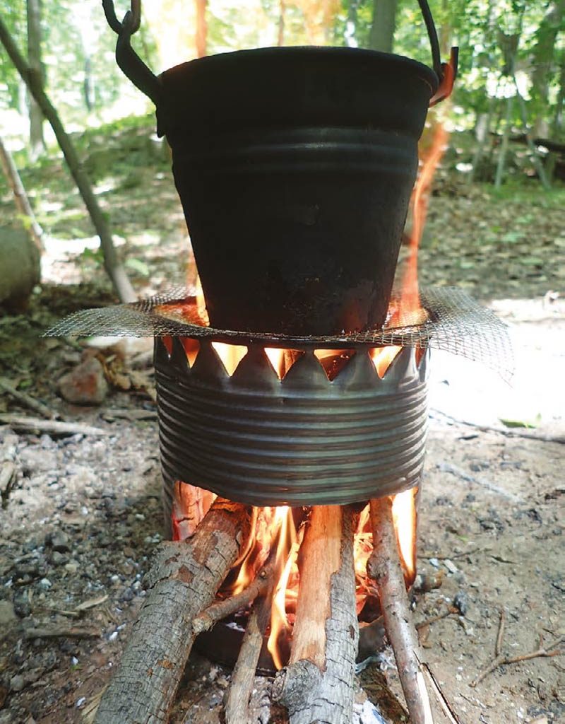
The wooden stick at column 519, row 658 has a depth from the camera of 45.5 centimetres.
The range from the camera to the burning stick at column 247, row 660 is 41.2 centimetres.
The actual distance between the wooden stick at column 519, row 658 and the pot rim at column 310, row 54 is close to 35.7 centimetres.
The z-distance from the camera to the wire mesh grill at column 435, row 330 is 42.5 centimetres.
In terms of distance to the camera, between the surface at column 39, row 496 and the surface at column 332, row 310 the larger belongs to the surface at column 39, row 496.
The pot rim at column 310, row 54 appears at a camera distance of 37.7 centimetres.
